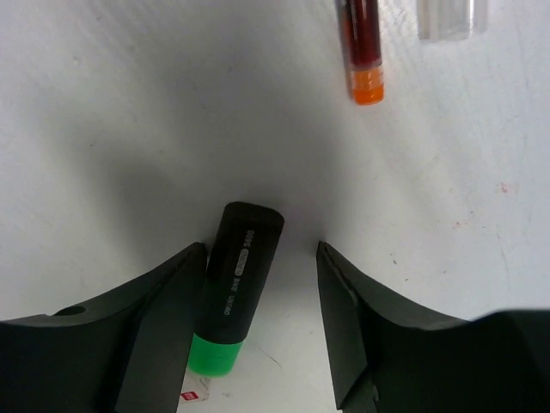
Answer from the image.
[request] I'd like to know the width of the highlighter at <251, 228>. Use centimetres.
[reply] 2.4
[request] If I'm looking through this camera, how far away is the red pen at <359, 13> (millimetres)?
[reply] 89
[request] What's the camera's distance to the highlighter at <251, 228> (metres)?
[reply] 0.128
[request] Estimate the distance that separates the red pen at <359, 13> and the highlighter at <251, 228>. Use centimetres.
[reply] 7.8
